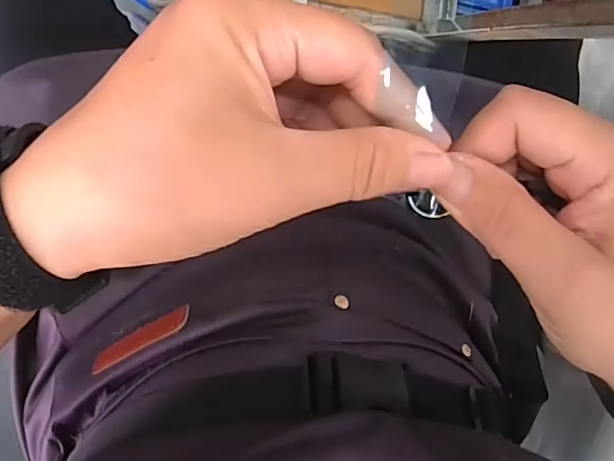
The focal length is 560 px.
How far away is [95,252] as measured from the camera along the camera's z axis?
0.139m

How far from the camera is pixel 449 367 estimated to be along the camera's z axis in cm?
29.7

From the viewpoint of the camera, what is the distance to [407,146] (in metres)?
0.157

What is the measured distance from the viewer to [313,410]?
0.805 feet

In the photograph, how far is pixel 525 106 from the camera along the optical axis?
0.165 metres

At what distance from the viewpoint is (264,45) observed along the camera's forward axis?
0.461ft
